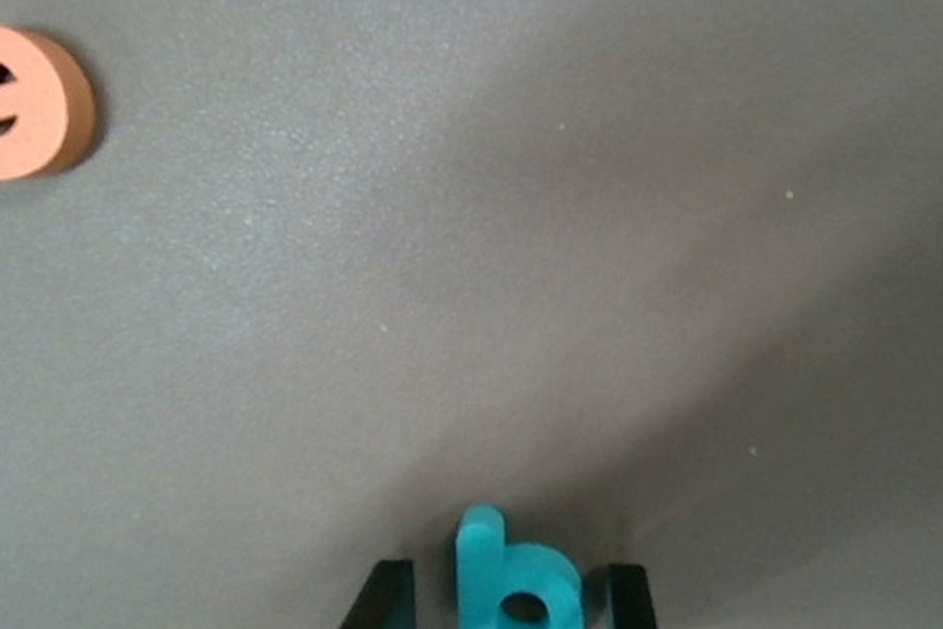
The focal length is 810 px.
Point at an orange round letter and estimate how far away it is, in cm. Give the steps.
Location: (5, 90)
Edges: (7, 28), (7, 180)
Span in pixels = 180 − 28 = 152 px
Physical span ≈ 2.5 cm
Distance = focal length × physical span ÷ span in pixels = 810 × 2.5 ÷ 152 = 13.3 cm
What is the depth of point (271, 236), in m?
0.15
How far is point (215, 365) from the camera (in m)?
0.15
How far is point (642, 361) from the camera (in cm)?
15.1
